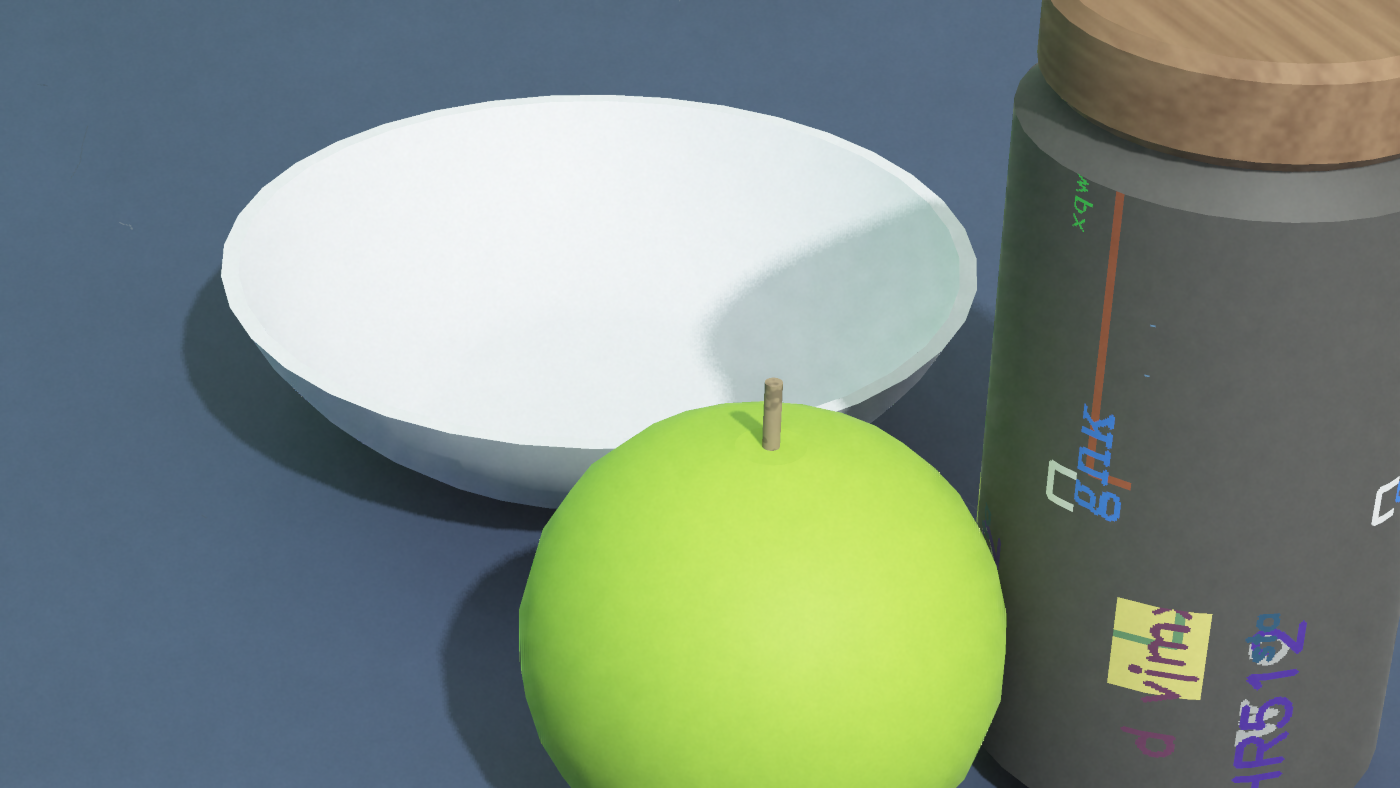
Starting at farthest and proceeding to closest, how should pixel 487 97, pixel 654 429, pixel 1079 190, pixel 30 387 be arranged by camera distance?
pixel 487 97 → pixel 30 387 → pixel 654 429 → pixel 1079 190

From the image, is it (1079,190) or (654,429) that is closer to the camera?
(1079,190)

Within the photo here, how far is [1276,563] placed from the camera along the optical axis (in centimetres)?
39.3

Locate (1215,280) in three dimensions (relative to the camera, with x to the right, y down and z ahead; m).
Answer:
(0.067, -0.015, 0.371)

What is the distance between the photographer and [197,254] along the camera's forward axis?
1.889 ft

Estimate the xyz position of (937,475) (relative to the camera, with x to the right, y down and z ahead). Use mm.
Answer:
(34, 12, 407)

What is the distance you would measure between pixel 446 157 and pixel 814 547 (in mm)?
198

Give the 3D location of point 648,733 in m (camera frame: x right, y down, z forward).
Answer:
(-0.007, 0.045, 0.382)

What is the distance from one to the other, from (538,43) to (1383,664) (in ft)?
1.02

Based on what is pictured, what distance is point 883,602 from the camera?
0.38m

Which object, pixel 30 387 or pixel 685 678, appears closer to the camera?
pixel 685 678

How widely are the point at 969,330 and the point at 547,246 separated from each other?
84 mm

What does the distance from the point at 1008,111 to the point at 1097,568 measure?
260 millimetres

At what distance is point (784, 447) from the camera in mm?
395

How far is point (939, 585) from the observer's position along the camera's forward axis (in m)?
0.39

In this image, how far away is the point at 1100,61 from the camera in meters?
0.37

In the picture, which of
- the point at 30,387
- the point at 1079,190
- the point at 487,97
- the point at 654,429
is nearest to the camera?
the point at 1079,190

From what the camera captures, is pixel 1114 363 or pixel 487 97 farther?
pixel 487 97

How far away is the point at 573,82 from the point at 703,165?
98 millimetres

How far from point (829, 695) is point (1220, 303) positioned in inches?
2.84

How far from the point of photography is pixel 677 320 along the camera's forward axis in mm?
549

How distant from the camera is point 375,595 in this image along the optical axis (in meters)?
0.47

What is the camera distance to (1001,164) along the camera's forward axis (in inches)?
24.45
